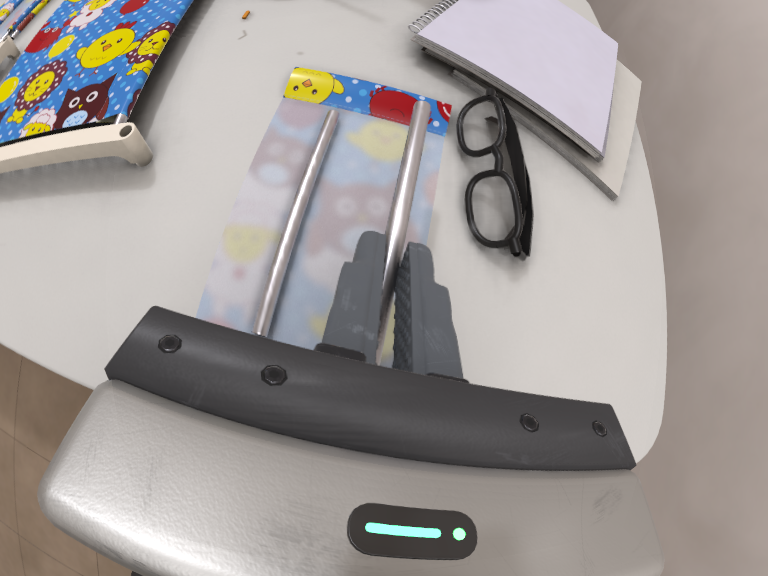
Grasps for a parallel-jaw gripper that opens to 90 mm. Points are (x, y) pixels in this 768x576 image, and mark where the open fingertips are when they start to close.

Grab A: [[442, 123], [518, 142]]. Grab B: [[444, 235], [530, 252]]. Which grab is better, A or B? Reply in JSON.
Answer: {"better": "A", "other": "off_balance"}

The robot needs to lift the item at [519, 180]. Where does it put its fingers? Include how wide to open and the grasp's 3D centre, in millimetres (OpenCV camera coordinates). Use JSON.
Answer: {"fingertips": [[447, 163], [535, 183]], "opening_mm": 74, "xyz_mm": [81, -85, 244]}

